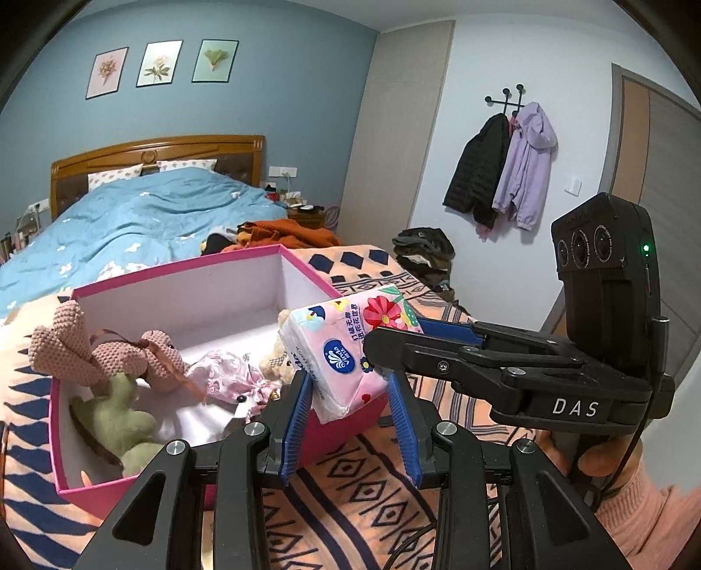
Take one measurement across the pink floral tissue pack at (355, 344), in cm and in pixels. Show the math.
Actual span: about 5.1 cm
Endpoints: (335, 299), (379, 395)
Apparent span = sqrt((379 - 335)^2 + (395 - 299)^2) = 106 px
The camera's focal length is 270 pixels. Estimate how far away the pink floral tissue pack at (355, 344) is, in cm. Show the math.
Distance = focal length * actual span / apparent span = 270 * 5.1 / 106 = 13.0 cm
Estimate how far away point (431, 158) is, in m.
1.574
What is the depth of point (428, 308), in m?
0.507
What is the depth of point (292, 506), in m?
0.186
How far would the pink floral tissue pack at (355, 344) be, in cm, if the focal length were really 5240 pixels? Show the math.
Distance = focal length * actual span / apparent span = 5240 * 5.1 / 106 = 252.1 cm
